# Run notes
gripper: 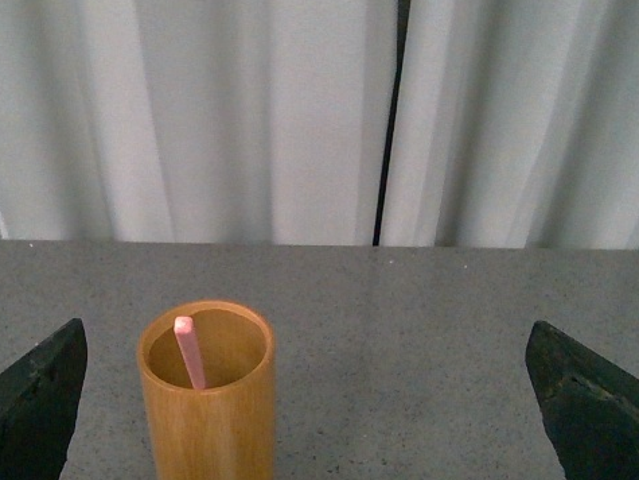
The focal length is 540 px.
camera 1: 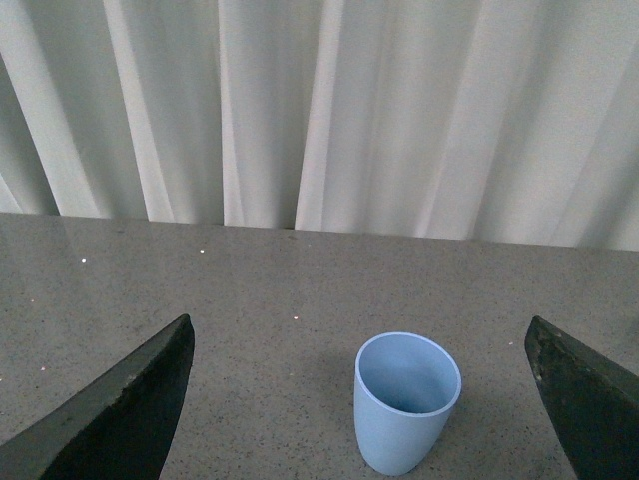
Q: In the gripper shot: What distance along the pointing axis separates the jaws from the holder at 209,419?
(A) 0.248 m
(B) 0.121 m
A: B
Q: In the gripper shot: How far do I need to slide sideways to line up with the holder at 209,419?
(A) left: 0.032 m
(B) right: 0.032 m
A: A
